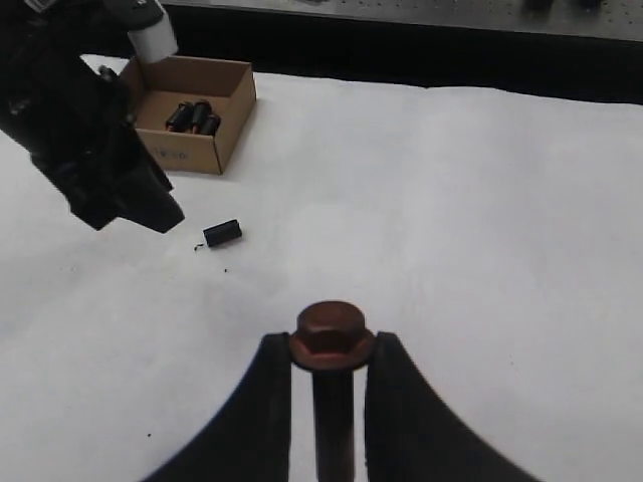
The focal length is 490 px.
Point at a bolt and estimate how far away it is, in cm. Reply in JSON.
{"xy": [332, 336], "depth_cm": 10.4}
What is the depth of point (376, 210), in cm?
51.3
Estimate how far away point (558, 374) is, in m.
0.39
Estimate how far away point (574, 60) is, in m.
0.62
